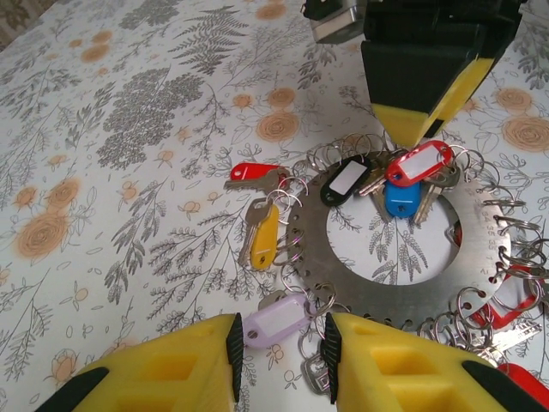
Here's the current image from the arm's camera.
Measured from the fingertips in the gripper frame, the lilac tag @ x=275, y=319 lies 0.3 cm left, 7.8 cm down and 8.3 cm forward.
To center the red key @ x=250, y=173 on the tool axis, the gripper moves 2.4 cm left and 2.4 cm down.
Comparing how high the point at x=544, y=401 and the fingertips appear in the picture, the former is lower.
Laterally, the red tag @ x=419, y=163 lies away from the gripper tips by 9.9 cm right.
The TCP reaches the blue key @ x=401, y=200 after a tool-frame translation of 8.3 cm right, 2.5 cm down and 14.0 cm forward.
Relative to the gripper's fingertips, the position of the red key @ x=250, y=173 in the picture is higher.
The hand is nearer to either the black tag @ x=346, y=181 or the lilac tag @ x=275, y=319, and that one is the lilac tag.
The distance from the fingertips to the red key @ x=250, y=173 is 19.2 cm.
